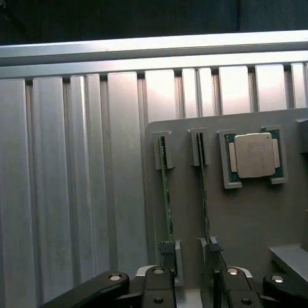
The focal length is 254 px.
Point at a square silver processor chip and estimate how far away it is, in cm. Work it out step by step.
Pixel: (255, 156)
Edges: (252, 133), (257, 177)
Size in the image = sqrt((257 - 252)^2 + (177 - 133)^2) = 44 px
Real size ≈ 4.3 cm
Depth = focal length * real size / size in the image = 254 * 4.3 / 44 = 24.8 cm
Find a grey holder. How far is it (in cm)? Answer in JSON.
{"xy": [242, 219], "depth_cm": 25.9}
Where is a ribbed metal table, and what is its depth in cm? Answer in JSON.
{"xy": [57, 193], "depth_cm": 26.4}
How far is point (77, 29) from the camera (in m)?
1.114
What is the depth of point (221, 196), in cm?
25.9
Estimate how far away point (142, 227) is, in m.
0.265
